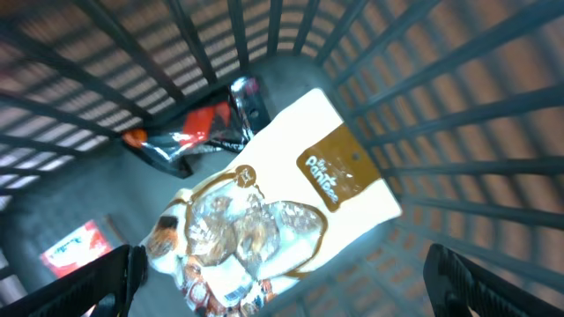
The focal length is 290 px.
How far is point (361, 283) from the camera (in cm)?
26.6
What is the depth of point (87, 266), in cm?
7.6
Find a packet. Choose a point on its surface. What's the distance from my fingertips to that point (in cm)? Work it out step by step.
Where the fingertips would meet: at (279, 260), depth ≈ 9.5 cm
Packet: at (269, 218), depth ≈ 27.7 cm
Ahead = object depth − fingertip depth = 27.7 − 9.5 = 18.2 cm
Right of the fingertips ≈ -1.2 cm
Down from the fingertips ≈ 2.4 cm
Distance = √(ahead² + right² + down²) = √(18.2² + (-1.2)² + 2.4²) = 18.4 cm
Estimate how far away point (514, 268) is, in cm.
17.6
